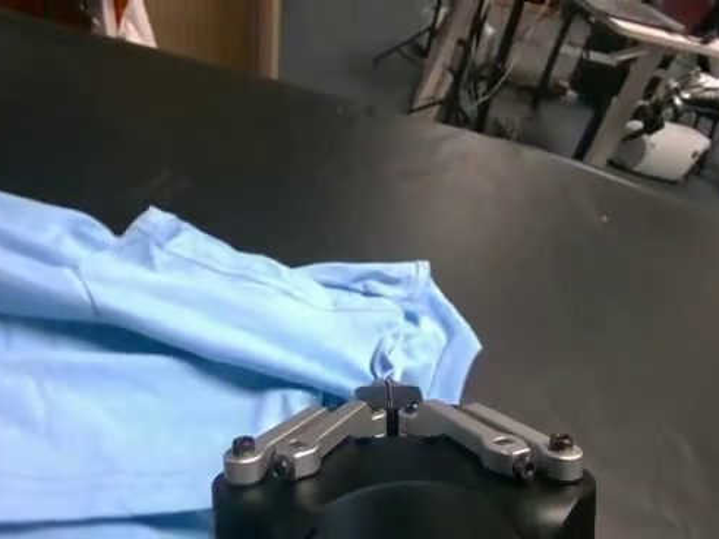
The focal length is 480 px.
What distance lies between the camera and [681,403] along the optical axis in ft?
0.946

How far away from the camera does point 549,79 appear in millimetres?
3466

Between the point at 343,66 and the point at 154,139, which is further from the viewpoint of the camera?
the point at 343,66

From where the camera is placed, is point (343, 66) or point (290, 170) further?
point (343, 66)

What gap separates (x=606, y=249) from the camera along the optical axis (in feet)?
1.321

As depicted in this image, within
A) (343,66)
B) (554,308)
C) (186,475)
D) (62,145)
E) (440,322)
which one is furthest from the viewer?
(343,66)

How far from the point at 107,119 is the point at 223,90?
12.8cm

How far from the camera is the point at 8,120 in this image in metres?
0.397

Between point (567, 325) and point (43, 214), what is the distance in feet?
1.078

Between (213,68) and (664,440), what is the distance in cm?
54.4

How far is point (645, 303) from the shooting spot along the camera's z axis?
35.6 cm

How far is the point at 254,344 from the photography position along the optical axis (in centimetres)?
23.9

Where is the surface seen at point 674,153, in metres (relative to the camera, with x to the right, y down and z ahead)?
(1.589, -0.587, 2.410)

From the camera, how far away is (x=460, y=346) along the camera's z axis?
26.6 cm

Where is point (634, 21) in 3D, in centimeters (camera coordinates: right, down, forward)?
(74.6, -67.2, 129.9)

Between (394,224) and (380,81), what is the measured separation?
9.204ft

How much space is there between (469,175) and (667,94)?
1.549 metres

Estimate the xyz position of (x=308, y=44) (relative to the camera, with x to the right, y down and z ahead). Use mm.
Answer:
(-342, -1496, 3224)

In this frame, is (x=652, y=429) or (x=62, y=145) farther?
(x=62, y=145)

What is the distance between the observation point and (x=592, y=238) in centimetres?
41.3

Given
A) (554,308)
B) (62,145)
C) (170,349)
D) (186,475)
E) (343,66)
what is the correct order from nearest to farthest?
1. (186,475)
2. (170,349)
3. (554,308)
4. (62,145)
5. (343,66)

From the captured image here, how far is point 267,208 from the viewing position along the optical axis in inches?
14.36

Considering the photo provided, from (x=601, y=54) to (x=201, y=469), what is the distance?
3895mm
